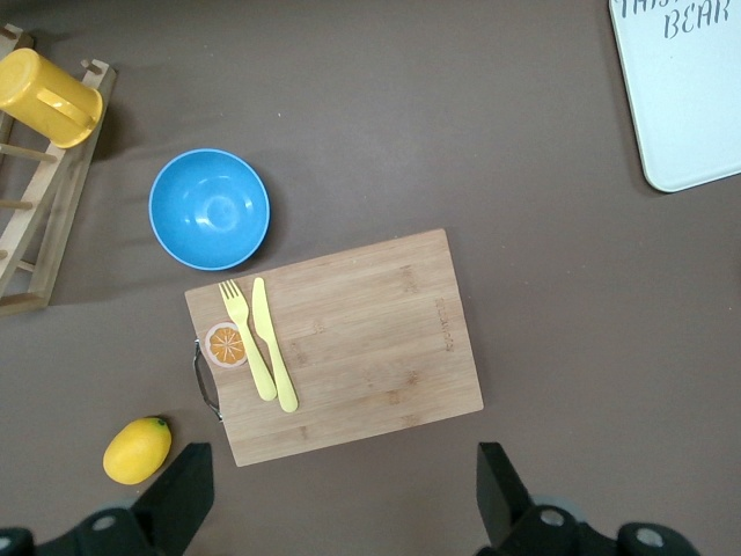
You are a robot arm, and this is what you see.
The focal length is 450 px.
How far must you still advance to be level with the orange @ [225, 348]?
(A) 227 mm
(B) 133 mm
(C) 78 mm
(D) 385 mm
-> D
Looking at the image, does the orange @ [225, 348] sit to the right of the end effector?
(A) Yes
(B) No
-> B
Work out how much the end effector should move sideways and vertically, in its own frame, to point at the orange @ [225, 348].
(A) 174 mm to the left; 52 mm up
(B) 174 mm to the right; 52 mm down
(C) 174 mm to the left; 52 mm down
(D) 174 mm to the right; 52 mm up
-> C
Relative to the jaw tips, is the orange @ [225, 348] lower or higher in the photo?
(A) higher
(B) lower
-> A
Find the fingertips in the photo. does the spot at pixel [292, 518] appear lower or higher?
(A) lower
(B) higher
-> A
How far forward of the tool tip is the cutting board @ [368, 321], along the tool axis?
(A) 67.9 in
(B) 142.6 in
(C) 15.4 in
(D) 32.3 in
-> C
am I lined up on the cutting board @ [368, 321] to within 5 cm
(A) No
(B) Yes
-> B
